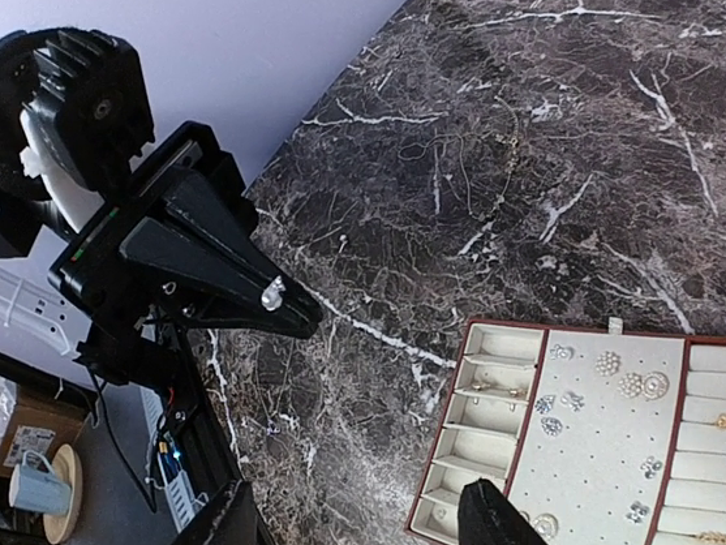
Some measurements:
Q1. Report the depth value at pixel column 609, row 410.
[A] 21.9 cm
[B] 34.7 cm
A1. [A] 21.9 cm

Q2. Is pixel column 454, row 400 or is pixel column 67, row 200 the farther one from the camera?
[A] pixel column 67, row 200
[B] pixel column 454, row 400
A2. [B] pixel column 454, row 400

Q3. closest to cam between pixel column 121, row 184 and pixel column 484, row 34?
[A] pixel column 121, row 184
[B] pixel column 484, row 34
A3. [A] pixel column 121, row 184

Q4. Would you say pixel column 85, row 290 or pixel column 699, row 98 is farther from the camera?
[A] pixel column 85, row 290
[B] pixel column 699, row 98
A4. [B] pixel column 699, row 98

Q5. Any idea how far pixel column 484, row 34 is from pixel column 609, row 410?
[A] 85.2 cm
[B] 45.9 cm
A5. [B] 45.9 cm

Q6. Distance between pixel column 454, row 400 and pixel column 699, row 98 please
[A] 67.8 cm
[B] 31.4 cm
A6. [B] 31.4 cm

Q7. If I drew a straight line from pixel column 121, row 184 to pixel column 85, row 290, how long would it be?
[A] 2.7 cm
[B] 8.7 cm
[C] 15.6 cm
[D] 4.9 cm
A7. [D] 4.9 cm

